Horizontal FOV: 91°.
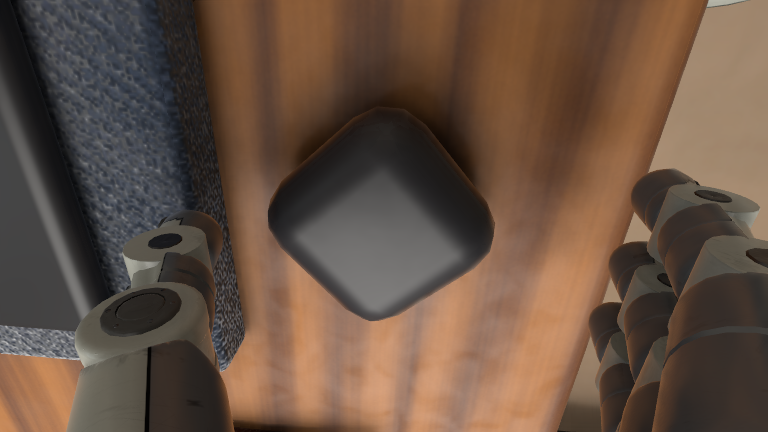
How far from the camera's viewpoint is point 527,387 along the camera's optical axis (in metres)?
0.252

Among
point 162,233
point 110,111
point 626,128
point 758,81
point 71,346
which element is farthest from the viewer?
point 758,81

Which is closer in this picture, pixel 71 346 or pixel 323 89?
pixel 323 89

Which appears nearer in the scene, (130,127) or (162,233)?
(162,233)

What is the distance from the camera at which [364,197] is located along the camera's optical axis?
15.3 cm

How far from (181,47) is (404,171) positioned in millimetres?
107

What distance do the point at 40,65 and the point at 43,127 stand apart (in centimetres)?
2.5

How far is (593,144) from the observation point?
182 mm

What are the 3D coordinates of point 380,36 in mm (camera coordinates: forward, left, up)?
(169, 2, 80)

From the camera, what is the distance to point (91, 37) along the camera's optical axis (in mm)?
145

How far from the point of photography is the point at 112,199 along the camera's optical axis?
175 mm

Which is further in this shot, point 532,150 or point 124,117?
point 532,150

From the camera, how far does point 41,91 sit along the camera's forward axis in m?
0.156

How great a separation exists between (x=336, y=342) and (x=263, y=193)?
0.110 meters

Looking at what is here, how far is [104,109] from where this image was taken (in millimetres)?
157

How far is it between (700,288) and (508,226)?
129 millimetres

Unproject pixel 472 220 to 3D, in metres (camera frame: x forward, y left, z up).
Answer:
(0.161, -0.038, -0.002)

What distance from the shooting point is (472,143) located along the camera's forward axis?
0.186m

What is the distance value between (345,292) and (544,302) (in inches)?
4.82

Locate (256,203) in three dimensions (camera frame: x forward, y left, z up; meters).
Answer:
(0.209, 0.070, 0.007)

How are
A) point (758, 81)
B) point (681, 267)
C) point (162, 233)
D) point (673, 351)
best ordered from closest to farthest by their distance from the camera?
point (673, 351) < point (681, 267) < point (162, 233) < point (758, 81)

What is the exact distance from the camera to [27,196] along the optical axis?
0.157m

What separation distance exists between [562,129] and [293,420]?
0.269 metres
